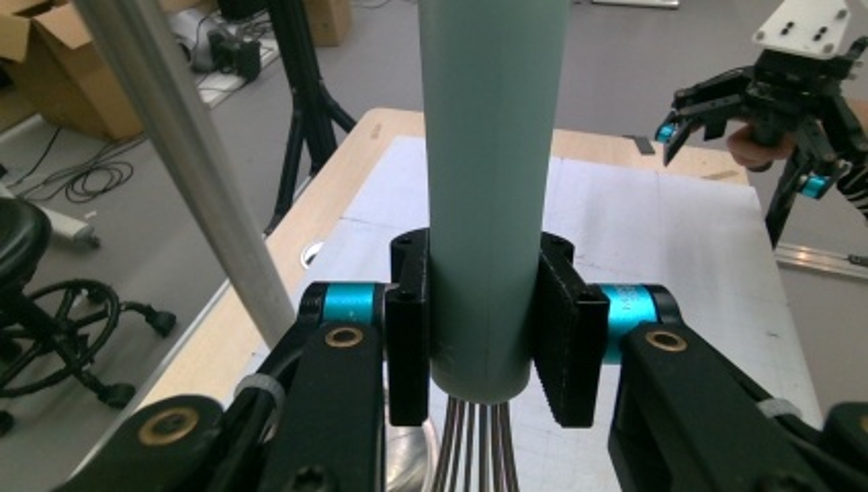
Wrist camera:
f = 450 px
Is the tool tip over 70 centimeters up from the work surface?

No.

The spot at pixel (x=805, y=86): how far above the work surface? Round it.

19 centimeters.

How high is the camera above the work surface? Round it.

38 centimeters.

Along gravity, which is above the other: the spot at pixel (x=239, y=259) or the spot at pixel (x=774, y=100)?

The spot at pixel (x=239, y=259).

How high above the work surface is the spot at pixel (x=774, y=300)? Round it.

0 centimeters.

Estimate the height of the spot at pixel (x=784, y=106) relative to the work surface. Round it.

18 centimeters.

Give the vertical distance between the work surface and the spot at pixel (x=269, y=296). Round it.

23 centimeters.

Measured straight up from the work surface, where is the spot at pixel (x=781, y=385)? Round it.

0 centimeters.

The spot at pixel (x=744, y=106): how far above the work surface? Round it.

17 centimeters.

